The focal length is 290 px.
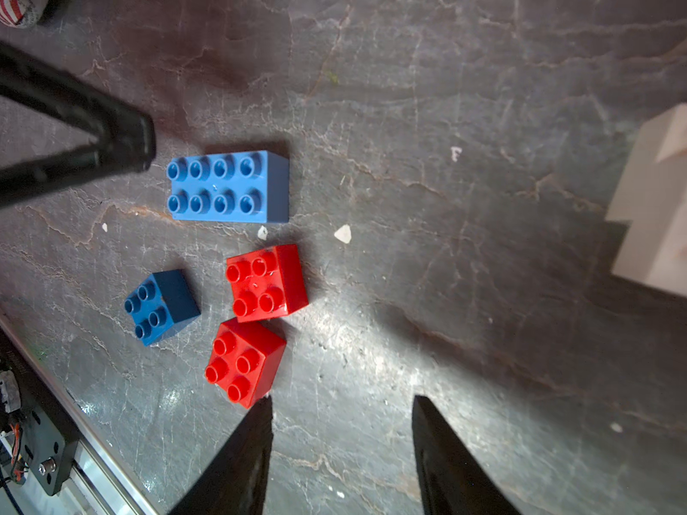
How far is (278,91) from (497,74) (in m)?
0.102

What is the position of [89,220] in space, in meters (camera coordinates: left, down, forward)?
(0.196, -0.026, 0.218)

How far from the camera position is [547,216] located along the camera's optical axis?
11.1cm

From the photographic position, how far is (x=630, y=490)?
0.109 metres

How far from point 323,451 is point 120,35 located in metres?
0.277

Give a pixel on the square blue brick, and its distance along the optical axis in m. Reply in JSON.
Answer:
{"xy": [162, 307], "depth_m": 0.168}

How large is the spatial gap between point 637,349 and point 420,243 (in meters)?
0.083

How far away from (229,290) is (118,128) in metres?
0.100

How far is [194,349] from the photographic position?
0.615 ft

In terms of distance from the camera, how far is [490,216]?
118 millimetres

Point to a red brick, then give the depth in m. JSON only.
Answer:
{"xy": [246, 360], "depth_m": 0.141}

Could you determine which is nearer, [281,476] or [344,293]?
[344,293]

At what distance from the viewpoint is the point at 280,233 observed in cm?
15.6

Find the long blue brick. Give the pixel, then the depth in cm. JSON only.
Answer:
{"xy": [228, 188], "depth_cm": 14.3}

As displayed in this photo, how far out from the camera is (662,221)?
2.89 inches

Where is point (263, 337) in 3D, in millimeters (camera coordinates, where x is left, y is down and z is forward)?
(43, 40, 155)

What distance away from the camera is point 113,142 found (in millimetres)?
91

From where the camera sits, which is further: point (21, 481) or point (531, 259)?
point (21, 481)

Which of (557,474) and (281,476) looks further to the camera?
(281,476)

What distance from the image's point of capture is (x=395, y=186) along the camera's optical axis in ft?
0.431
